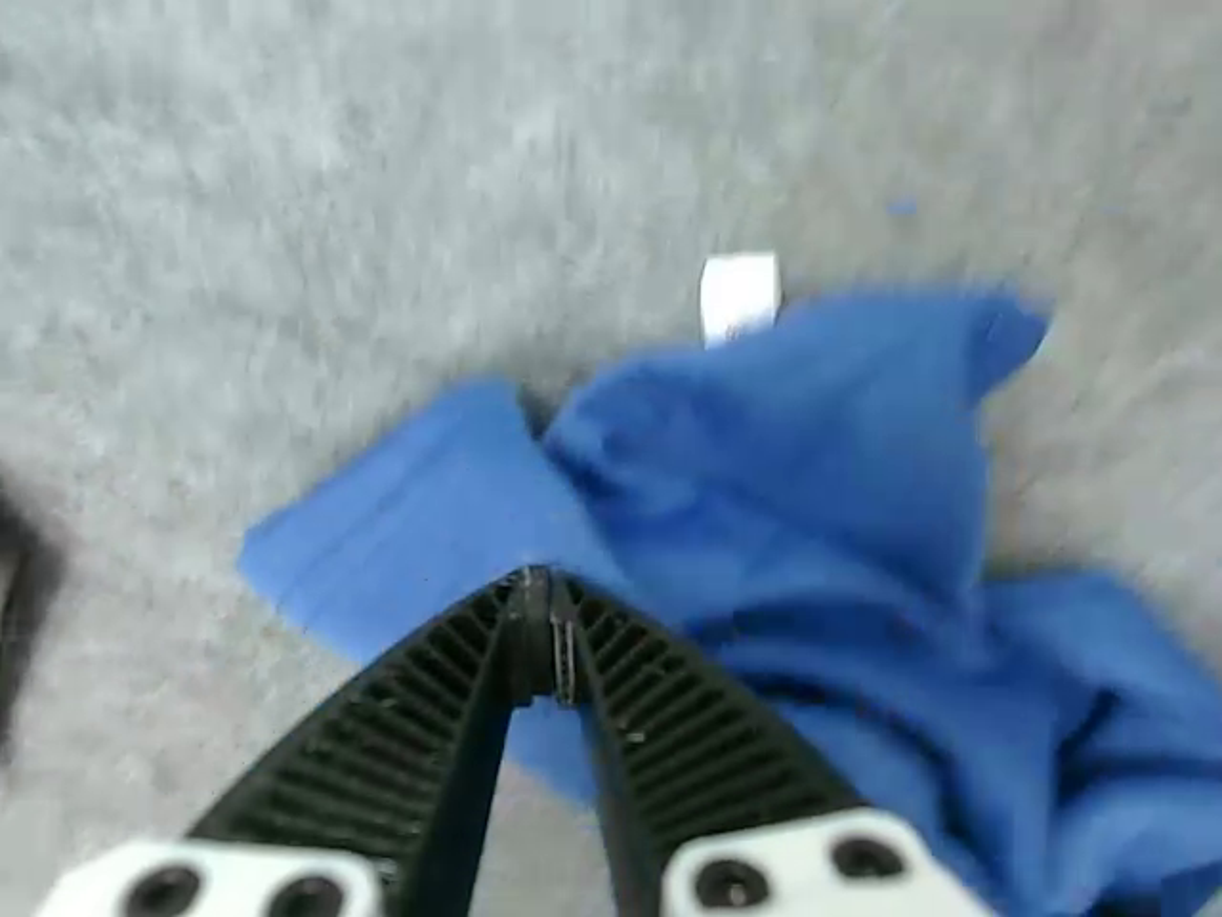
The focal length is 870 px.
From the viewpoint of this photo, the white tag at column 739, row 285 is 0.16 meters away.
